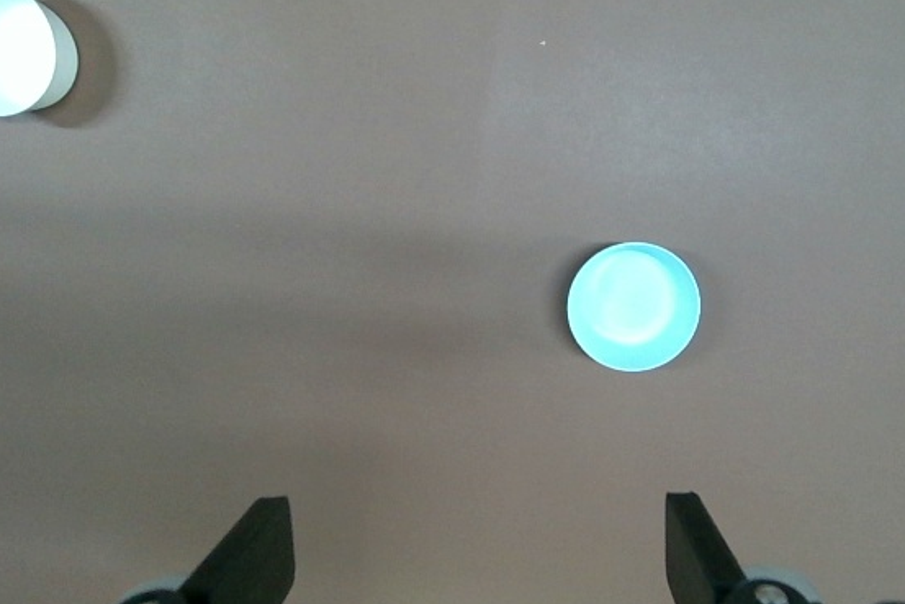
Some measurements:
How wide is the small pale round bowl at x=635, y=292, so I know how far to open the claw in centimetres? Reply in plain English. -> About 12.0 centimetres across.
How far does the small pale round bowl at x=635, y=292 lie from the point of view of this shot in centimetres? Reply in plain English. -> About 59.9 centimetres from the camera.
